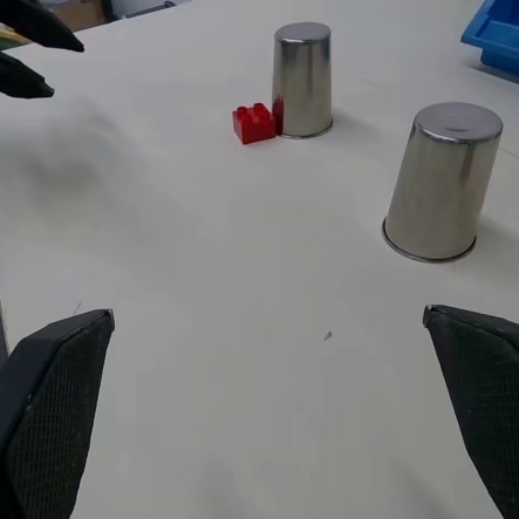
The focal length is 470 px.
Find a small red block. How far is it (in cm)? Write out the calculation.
Location: (254, 123)
Opposite edges: (235, 127), (274, 118)
Size in pixels = √((274 − 235)² + (127 − 118)²) = 40 px
Physical size ≈ 3.6 cm
Distance from the camera = focal length × physical size ÷ size in pixels = 470 × 3.6 ÷ 40 = 42.3 cm
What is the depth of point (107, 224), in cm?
36.4
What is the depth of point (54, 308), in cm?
30.7
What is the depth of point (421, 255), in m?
0.299
